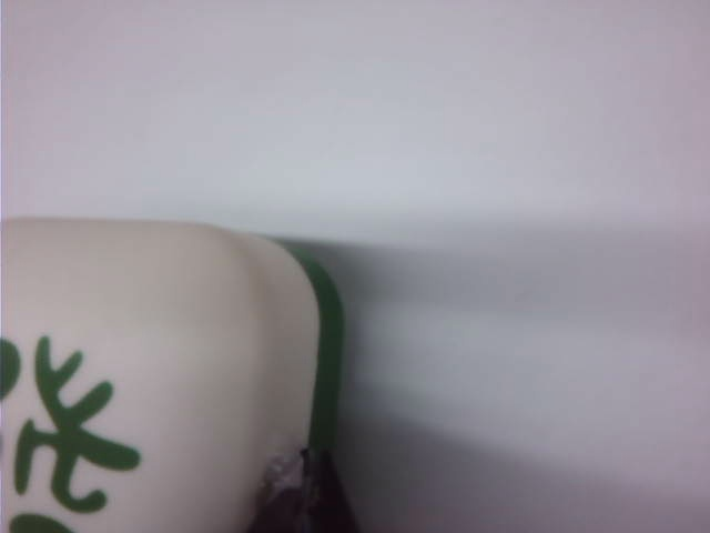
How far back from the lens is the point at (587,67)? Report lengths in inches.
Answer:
around 5.5 in
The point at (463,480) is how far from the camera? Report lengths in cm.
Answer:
around 14.0 cm
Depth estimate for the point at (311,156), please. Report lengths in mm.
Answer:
around 166 mm
